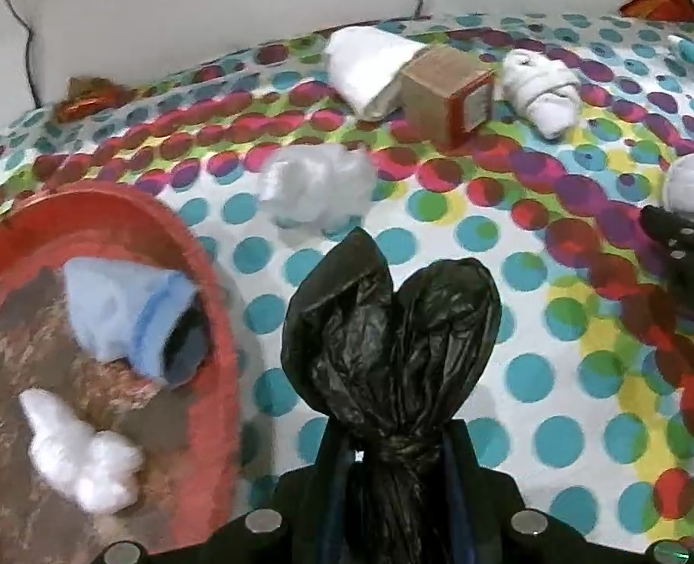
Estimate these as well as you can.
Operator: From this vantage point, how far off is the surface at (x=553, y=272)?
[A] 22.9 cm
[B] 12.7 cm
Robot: A
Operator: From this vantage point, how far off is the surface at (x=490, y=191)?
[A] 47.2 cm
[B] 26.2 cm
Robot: B
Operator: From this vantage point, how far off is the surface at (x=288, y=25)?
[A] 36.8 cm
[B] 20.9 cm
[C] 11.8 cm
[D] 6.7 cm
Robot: A
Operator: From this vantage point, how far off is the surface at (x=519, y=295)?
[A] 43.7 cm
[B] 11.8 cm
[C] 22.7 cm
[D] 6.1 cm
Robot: C
